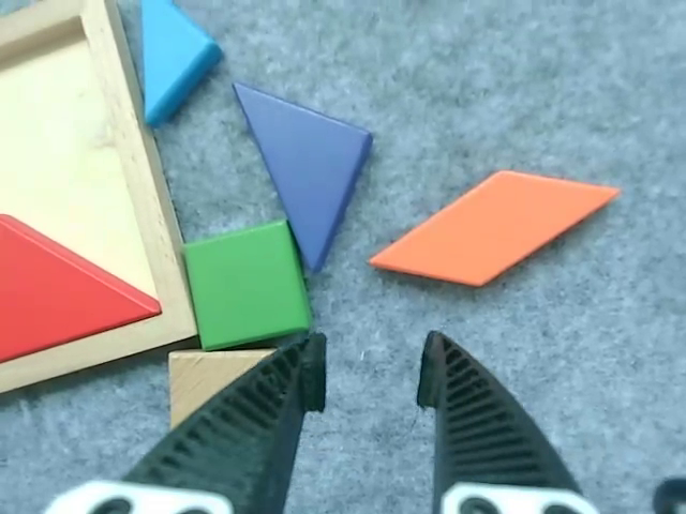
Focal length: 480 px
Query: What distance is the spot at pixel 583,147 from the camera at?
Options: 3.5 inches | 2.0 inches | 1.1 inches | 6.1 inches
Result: 6.1 inches
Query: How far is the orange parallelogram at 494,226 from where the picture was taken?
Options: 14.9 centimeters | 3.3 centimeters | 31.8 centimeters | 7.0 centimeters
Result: 14.9 centimeters
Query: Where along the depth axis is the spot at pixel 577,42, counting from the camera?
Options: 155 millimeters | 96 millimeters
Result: 155 millimeters
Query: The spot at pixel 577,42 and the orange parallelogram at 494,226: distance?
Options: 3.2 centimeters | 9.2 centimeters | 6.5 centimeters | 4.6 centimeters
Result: 6.5 centimeters
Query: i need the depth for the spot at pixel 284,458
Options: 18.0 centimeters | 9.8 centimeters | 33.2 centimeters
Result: 9.8 centimeters
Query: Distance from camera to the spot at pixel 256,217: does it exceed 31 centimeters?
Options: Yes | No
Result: No
